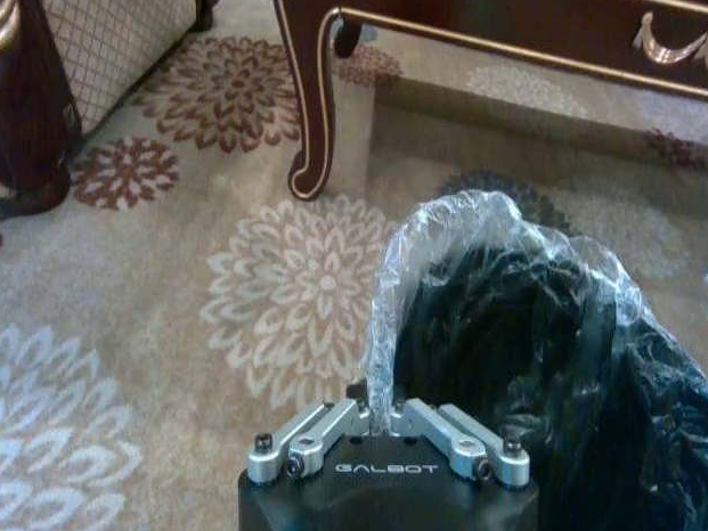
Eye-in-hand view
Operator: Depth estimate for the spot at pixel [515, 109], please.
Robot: approx. 50.5 inches
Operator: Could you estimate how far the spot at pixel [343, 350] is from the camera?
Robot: approx. 24.7 inches
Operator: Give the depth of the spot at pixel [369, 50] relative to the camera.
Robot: approx. 55.7 inches
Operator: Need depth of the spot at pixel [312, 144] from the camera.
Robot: approx. 30.4 inches
